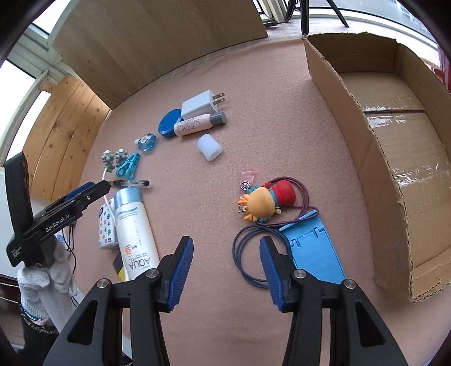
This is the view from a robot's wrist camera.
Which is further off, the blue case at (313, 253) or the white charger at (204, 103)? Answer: The white charger.
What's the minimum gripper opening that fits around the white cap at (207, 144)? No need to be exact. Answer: 20 mm.
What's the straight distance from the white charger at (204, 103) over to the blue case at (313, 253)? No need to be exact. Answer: 208 mm.
